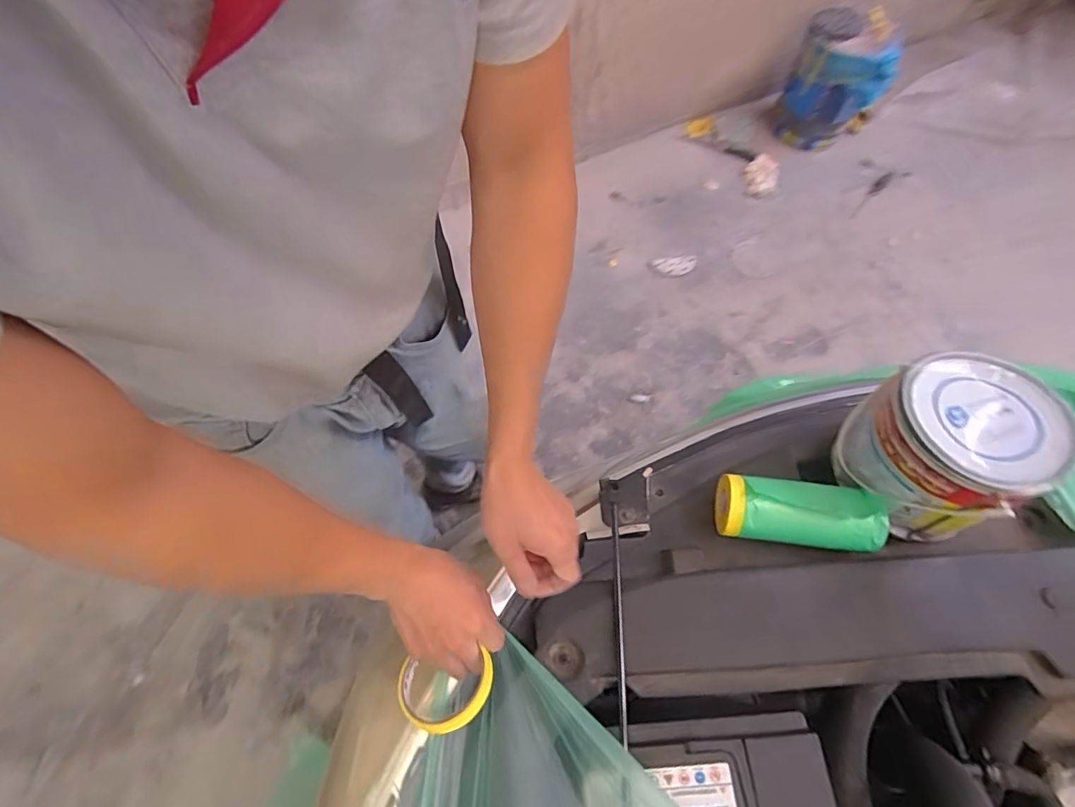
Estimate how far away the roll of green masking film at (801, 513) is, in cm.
57.2
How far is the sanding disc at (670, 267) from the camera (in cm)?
164.4
